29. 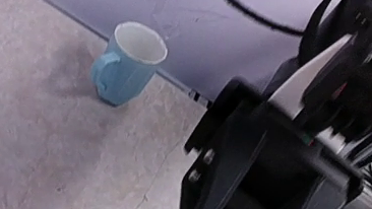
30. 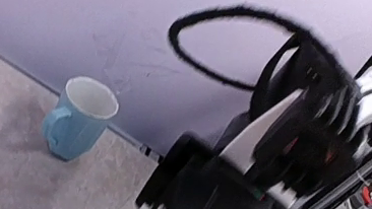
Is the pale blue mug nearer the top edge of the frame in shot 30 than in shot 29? No.
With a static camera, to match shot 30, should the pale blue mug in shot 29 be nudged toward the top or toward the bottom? Toward the bottom.
